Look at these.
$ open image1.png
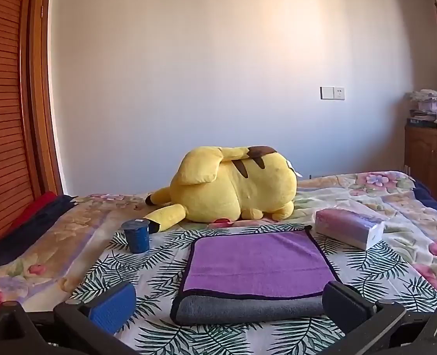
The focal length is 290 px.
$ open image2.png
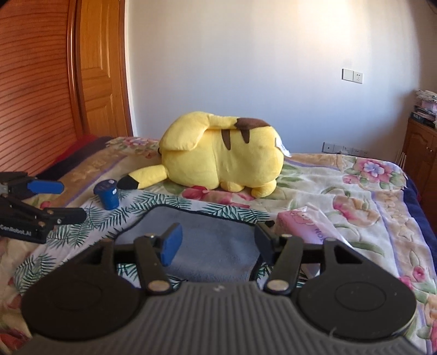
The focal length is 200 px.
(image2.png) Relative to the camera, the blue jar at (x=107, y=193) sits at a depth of 46cm.
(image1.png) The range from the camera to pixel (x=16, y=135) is 81cm.
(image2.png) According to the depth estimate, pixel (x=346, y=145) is 136cm from the camera.
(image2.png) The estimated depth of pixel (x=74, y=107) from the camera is 72cm.
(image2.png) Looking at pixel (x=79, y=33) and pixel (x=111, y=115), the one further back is pixel (x=111, y=115).
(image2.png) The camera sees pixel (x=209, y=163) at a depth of 58cm.
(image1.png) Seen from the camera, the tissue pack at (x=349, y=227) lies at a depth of 60cm.
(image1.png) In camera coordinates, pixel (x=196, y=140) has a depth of 187cm.
